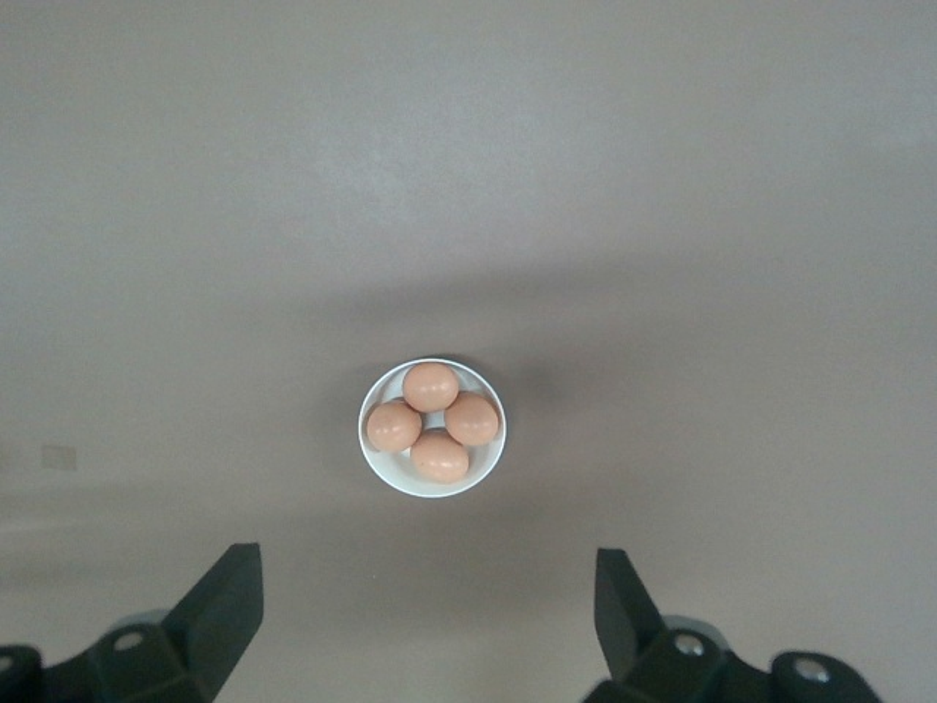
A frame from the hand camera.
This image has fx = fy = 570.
Query: So is the orange-brown egg @ (396,425) left of the fingers, or right of them?
Result: left
Query: Relative to the hand, does the top egg @ (431,384) fall on the left or right?
Result: left
Query: Does reaching the white bowl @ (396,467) mean moving the hand left or right?
Result: left
